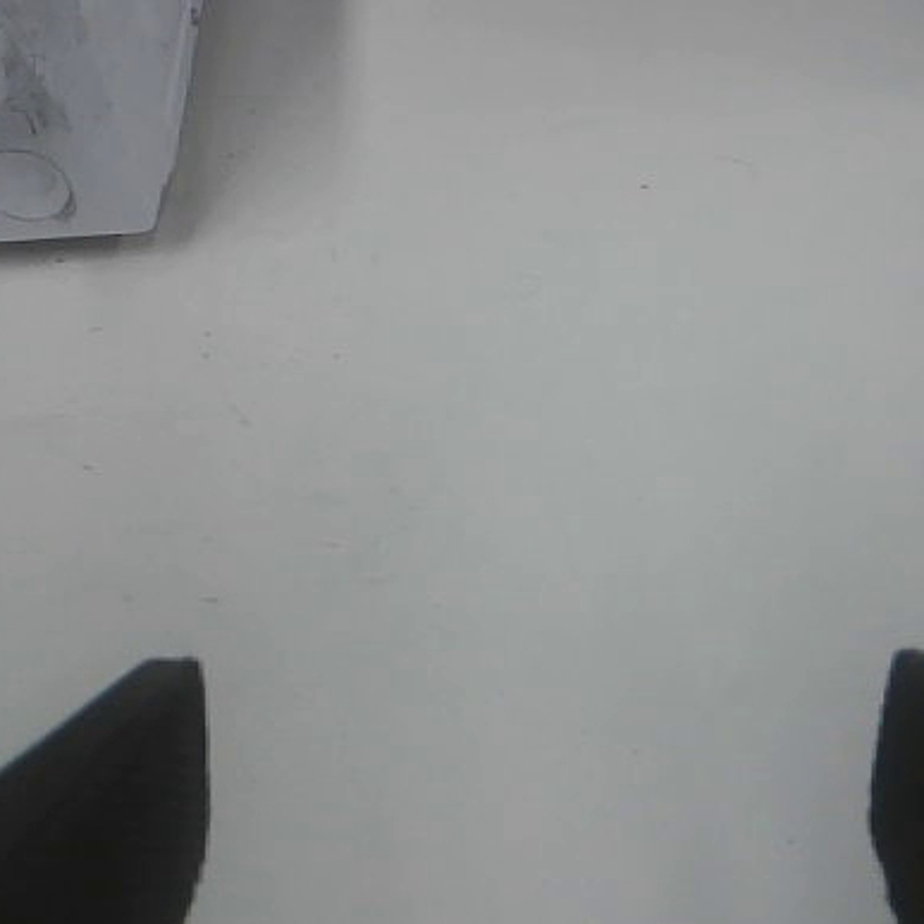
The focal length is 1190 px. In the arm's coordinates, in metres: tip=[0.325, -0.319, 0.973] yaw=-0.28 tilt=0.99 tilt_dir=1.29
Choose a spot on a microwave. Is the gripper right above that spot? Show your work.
Microwave: pixel (68, 48)
Where the gripper would land: below the picture
Error right in the picture ≈ -0.168 m
Error up in the picture ≈ 0.331 m
Picture right, in the arm's axes = (cos(yaw), sin(yaw)) = (cos(-0.28), sin(-0.28)) = (0.961, -0.276)
Picture up, in the arm's axes = (-sin(yaw), cos(yaw)) = (0.276, 0.961)
Move = error right × picture right + error up × picture up = -0.168 × (0.961, -0.276) + 0.331 × (0.276, 0.961) = (-0.070, 0.364) m
Goal = tip + move = (0.325, -0.319) + (-0.070, 0.364) = (0.255, 0.045) m
Length of the move = √((-0.070)² + 0.364²) = 0.371 m
Lined up (within 0.02 m)? 0.371 ≥ 0.02, so no
